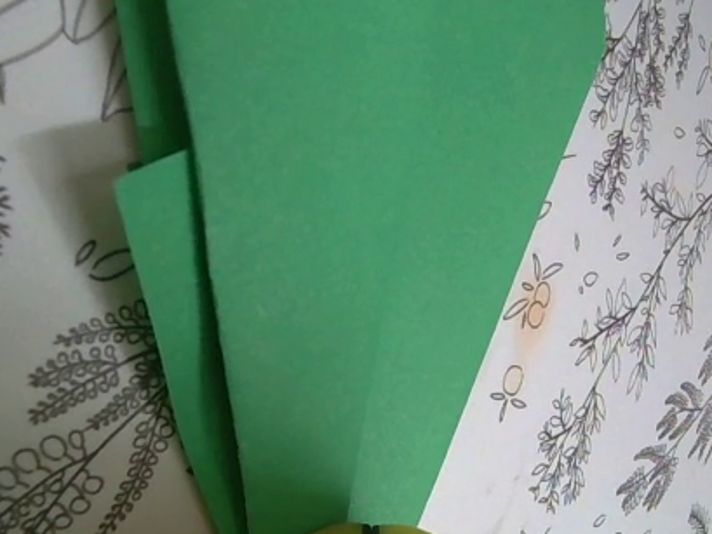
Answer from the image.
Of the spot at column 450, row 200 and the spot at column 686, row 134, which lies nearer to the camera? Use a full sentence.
In this photo, of the spot at column 450, row 200 and the spot at column 686, row 134, the one closer to the camera is the spot at column 450, row 200.

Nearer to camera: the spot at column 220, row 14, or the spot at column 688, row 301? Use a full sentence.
Between the spot at column 688, row 301 and the spot at column 220, row 14, the nearer to the camera turns out to be the spot at column 220, row 14.

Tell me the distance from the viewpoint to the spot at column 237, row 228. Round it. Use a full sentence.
The distance from the camera to the spot at column 237, row 228 comes out to 7 centimeters.

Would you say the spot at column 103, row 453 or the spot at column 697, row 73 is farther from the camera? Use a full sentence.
Looking at the spot at column 103, row 453 and the spot at column 697, row 73, the one further back is the spot at column 697, row 73.

